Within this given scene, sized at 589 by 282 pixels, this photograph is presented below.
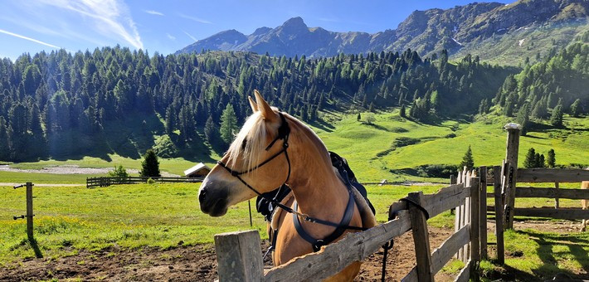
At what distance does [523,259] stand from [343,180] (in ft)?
21.2

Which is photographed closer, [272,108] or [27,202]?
[272,108]

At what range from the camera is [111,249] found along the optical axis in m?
10.5

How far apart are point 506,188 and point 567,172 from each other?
1.77 metres

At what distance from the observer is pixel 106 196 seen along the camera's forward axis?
29.0 meters

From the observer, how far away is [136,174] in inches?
2931

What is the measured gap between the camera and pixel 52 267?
8.53 metres

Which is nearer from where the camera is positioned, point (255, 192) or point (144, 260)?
point (255, 192)

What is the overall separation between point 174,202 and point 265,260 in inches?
692

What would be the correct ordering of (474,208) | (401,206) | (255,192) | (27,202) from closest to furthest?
(255,192) < (401,206) < (474,208) < (27,202)

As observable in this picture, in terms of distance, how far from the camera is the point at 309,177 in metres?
3.50

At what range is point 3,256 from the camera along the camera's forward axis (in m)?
9.54

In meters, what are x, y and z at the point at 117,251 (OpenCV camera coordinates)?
(-5.47, 3.42, 10.29)

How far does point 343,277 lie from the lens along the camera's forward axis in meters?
3.50

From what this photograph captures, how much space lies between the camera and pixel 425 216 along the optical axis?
13.1ft

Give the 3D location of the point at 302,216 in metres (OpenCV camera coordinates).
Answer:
(0.08, 0.78, 3.45)

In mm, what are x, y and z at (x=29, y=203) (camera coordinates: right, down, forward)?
(-9347, 2209, 11758)

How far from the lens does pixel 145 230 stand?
12.9 metres

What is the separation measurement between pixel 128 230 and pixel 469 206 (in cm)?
1189

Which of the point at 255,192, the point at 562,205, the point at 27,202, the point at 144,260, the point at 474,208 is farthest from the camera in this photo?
the point at 562,205

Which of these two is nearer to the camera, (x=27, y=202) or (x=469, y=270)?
(x=469, y=270)

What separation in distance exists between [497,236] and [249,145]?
7.02 metres

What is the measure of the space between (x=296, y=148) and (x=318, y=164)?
308mm
